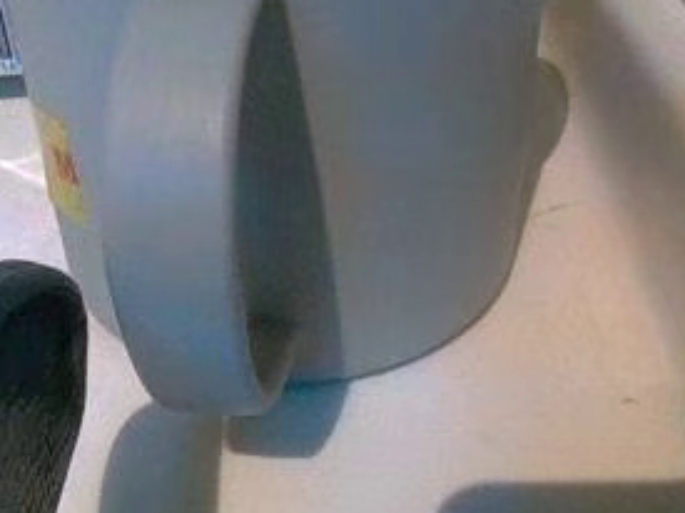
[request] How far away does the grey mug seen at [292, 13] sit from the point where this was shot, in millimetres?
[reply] 108 millimetres
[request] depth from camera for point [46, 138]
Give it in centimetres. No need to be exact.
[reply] 14 centimetres
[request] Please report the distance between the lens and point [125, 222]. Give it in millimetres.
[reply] 96 millimetres
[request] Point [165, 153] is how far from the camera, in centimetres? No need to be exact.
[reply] 9 centimetres
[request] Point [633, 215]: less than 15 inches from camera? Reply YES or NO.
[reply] YES
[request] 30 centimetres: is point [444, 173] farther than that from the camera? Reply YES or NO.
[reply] NO
